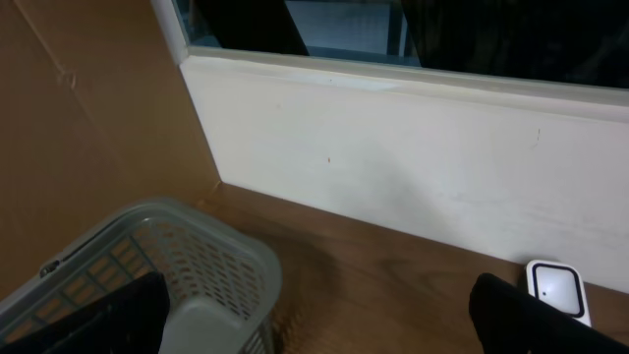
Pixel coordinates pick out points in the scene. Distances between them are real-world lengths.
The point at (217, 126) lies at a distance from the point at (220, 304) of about 412 millimetres.
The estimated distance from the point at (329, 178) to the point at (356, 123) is 177 millimetres.
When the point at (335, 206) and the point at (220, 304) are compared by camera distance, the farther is the point at (335, 206).
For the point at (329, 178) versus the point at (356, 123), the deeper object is the point at (329, 178).
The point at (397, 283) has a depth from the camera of 669 millimetres.
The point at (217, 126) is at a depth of 785 millimetres.
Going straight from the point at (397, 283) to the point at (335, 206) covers 237 millimetres.
